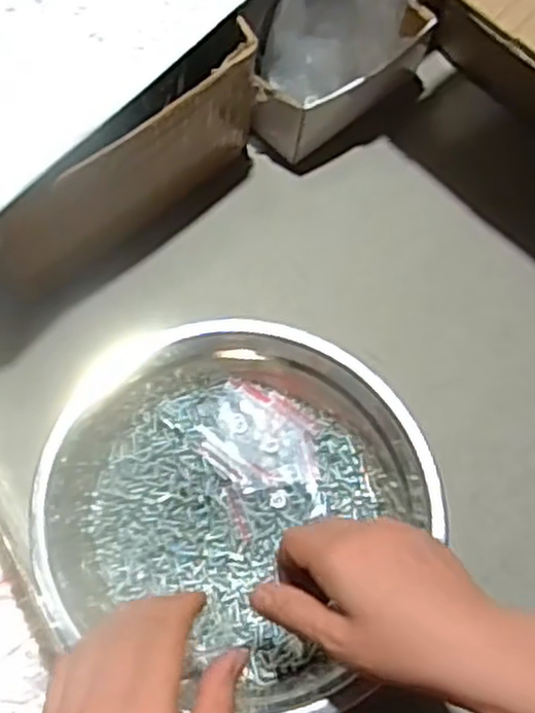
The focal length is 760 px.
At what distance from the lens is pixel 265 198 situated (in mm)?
658

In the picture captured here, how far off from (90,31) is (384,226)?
0.917 feet

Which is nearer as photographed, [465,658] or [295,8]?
[465,658]

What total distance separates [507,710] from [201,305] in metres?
0.362

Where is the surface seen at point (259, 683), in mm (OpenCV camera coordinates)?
(-5, 198, 461)

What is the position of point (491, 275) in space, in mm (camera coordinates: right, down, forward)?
(179, -65, 637)

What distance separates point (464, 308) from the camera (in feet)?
2.051

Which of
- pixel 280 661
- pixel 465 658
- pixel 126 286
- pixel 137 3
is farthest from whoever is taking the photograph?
pixel 126 286

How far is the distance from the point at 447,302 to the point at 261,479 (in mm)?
221

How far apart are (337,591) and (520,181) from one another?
1.448ft

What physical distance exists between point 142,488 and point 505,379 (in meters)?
0.285

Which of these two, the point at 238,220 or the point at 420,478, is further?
the point at 238,220

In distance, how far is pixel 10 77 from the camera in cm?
51.8

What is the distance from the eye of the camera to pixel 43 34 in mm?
536

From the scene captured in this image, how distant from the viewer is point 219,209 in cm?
65.6

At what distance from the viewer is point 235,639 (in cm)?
48.2

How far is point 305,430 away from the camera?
539mm

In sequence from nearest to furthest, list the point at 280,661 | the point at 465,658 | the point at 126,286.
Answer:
the point at 465,658
the point at 280,661
the point at 126,286

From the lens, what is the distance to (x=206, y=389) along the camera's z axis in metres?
0.547

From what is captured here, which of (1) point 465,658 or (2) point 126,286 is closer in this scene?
(1) point 465,658

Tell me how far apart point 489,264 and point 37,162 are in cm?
36.7

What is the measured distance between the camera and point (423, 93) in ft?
2.388

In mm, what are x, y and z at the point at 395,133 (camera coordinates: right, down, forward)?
(117, -206, 723)
